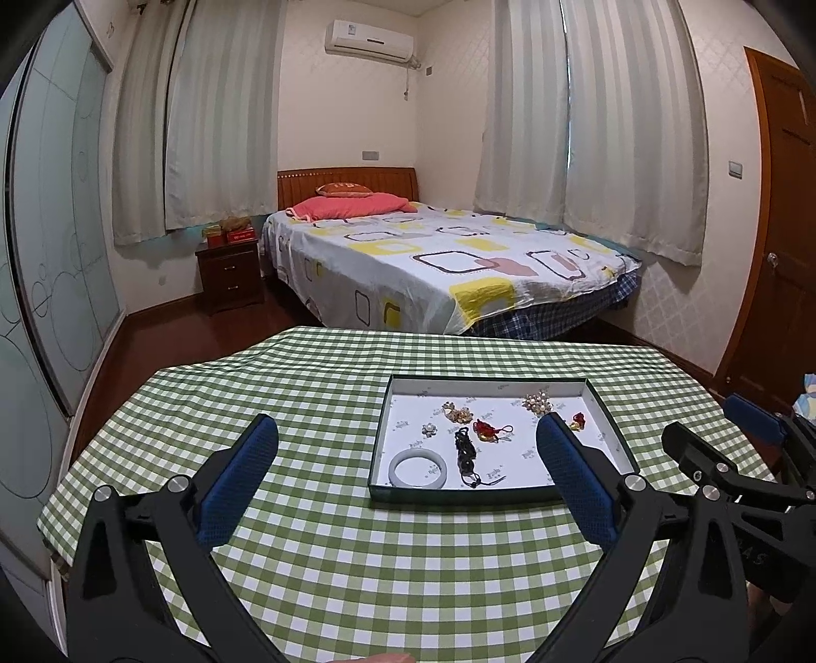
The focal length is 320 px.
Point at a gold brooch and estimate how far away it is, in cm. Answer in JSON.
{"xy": [455, 412], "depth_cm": 45.7}
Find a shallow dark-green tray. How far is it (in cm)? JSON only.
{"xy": [498, 495], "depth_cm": 29.7}
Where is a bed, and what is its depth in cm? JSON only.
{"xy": [434, 265], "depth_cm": 90.8}
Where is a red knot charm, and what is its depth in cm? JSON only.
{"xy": [488, 429], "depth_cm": 41.8}
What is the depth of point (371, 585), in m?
0.224
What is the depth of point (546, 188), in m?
1.752
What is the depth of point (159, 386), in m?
0.464
